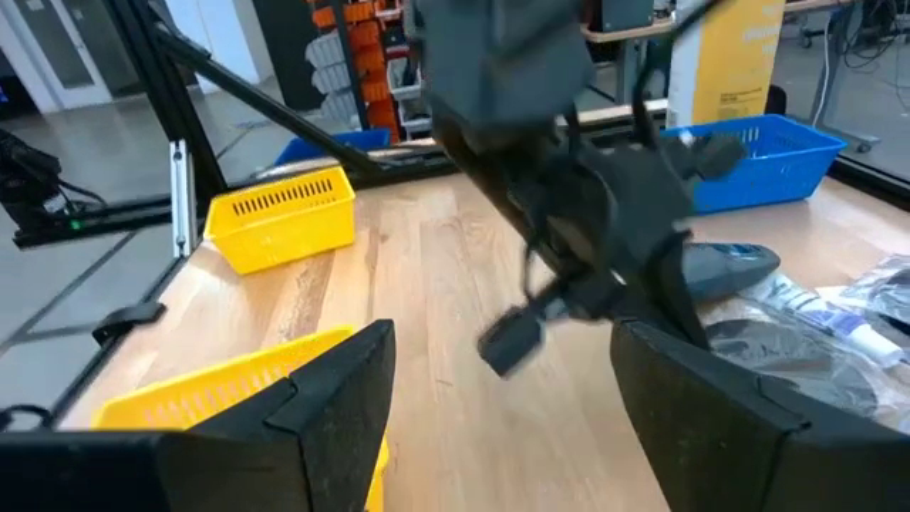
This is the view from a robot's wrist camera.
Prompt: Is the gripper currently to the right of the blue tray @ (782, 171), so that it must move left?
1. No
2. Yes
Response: 1. No

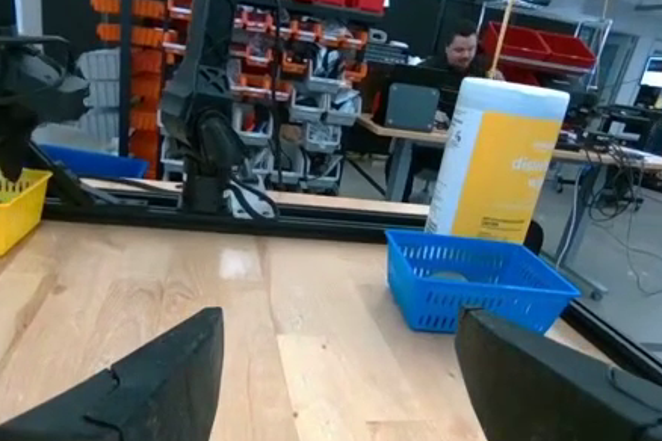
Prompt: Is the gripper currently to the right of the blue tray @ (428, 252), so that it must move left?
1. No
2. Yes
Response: 1. No

